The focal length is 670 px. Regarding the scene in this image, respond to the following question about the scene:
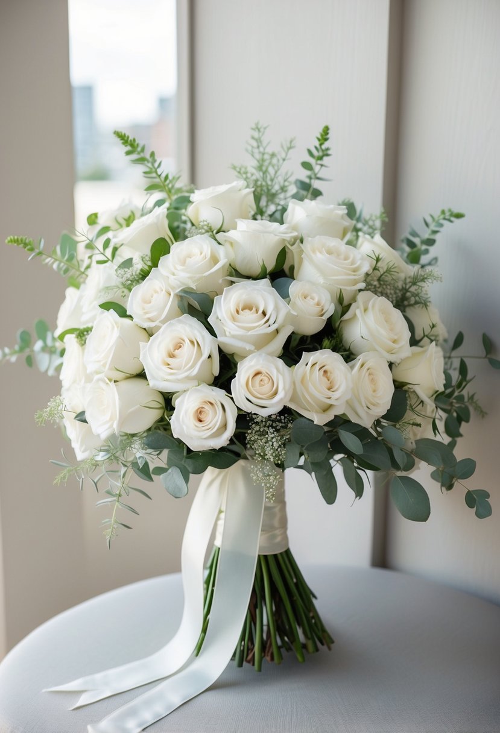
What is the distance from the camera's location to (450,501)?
3.87 feet

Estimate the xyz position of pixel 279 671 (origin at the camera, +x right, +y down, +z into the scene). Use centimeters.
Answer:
(4, 42, 92)

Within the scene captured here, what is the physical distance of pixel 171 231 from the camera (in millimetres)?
902

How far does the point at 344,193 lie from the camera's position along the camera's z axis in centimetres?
124

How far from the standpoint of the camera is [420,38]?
1139 mm

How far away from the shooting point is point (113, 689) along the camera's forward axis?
2.90 feet

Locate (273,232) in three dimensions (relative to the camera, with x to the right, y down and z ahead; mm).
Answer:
(28, -162, 804)

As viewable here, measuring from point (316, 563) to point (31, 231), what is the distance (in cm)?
84

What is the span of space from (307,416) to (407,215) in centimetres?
60

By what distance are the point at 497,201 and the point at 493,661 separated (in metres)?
0.70

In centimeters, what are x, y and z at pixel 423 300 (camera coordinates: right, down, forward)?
(24, -9, 94)

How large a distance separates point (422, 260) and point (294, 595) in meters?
0.61

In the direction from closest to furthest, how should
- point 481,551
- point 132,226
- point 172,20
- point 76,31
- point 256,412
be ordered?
point 256,412
point 132,226
point 481,551
point 172,20
point 76,31

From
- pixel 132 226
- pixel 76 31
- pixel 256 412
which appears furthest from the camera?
pixel 76 31

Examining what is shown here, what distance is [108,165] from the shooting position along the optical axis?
13.6 ft

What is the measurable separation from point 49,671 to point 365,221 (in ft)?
2.63

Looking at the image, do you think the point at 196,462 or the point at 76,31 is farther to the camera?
the point at 76,31

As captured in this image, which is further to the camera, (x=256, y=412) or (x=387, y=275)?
(x=387, y=275)

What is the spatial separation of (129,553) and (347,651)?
67 centimetres

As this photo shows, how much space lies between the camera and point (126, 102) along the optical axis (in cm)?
243

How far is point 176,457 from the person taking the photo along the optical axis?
79cm

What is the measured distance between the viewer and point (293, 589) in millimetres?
947

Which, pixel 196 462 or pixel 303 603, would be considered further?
pixel 303 603
